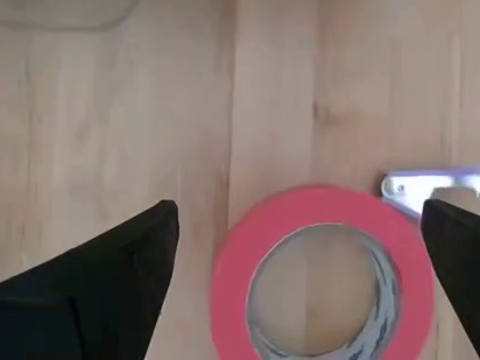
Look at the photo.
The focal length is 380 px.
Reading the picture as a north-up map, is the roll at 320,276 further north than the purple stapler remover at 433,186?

No.

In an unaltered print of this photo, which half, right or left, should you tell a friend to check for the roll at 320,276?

Right.

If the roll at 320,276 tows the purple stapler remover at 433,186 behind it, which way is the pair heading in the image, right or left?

Left.

